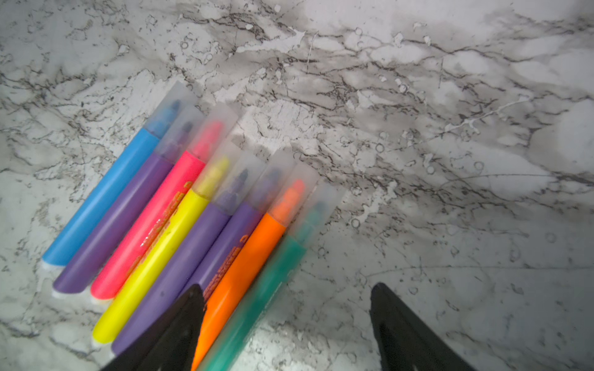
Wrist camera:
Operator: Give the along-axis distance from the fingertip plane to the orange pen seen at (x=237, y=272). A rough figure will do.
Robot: About 0.02 m along the axis.
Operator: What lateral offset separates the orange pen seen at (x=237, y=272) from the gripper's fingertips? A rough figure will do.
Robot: It comes to 0.03 m to the left.
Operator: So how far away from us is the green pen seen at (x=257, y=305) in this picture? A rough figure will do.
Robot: I'd estimate 0.12 m.
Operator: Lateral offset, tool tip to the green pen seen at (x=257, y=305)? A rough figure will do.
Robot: 0.02 m to the left to line up with the green pen seen at (x=257, y=305).
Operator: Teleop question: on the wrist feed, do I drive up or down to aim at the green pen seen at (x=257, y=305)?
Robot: Shift down, then it points at the green pen seen at (x=257, y=305).
